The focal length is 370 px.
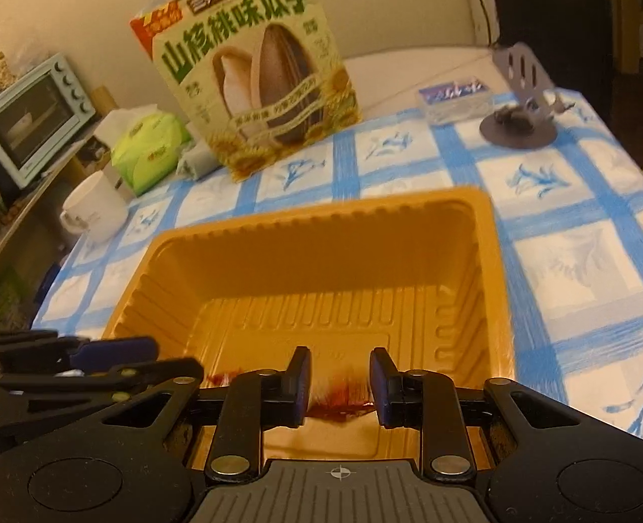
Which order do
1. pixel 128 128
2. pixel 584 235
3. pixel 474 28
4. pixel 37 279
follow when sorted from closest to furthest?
pixel 584 235
pixel 128 128
pixel 474 28
pixel 37 279

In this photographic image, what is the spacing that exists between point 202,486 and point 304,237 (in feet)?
0.719

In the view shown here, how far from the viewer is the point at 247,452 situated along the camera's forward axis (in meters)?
0.061

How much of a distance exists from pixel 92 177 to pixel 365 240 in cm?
48.0

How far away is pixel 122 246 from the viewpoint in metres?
0.474

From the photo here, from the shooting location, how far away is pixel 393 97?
0.484 m

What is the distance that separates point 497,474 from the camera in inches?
1.98

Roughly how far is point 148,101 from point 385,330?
1288mm

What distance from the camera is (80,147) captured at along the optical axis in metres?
0.986

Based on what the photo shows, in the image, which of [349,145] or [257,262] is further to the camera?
[349,145]

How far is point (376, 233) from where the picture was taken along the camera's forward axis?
9.76 inches

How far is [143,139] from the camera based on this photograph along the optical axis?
54.2 centimetres

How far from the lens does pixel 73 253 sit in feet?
1.781

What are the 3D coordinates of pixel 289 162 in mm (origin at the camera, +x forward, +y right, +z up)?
(453, -40, 122)

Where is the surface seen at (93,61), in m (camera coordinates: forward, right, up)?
(1.011, -0.817, 0.706)

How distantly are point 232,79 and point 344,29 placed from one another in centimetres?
74.3

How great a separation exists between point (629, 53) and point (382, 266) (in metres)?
2.691

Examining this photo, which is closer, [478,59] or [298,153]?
[298,153]

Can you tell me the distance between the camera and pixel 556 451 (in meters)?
0.053

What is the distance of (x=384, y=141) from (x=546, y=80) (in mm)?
196

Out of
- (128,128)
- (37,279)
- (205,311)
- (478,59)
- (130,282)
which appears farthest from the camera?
(37,279)

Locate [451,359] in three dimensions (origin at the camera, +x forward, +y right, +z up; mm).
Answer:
(218, 80, -61)

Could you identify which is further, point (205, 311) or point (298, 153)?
point (298, 153)
